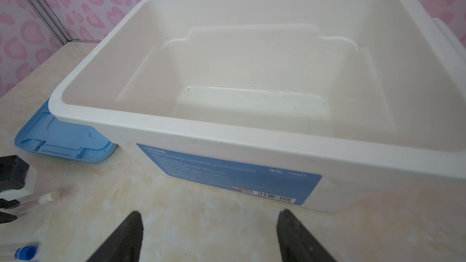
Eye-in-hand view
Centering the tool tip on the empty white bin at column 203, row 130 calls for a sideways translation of 0.002 metres to the left.
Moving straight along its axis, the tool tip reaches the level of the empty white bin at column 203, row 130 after 0.048 metres.
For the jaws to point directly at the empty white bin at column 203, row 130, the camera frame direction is up.
